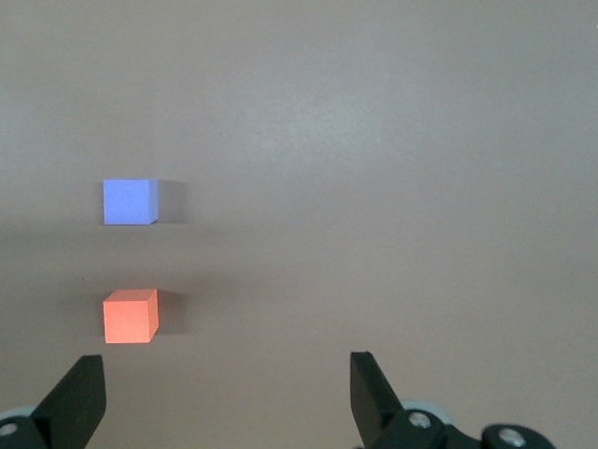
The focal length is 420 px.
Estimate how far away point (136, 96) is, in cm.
59.8
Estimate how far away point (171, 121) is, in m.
0.603
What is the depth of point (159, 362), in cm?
64.5
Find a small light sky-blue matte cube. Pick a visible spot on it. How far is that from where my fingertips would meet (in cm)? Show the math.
Where the fingertips would meet: pixel (227, 361), depth ≈ 16.4 cm
Small light sky-blue matte cube: pixel (128, 199), depth ≈ 55.3 cm
Ahead = object depth - fingertip depth = 55.3 - 16.4 = 38.9 cm
Right of the fingertips ≈ -15.7 cm
Down from the fingertips ≈ -7.3 cm
Straight-line distance = sqrt(ahead^2 + right^2 + down^2) = sqrt(38.9^2 + (-15.7)^2 + (-7.3)^2) = 42.6 cm
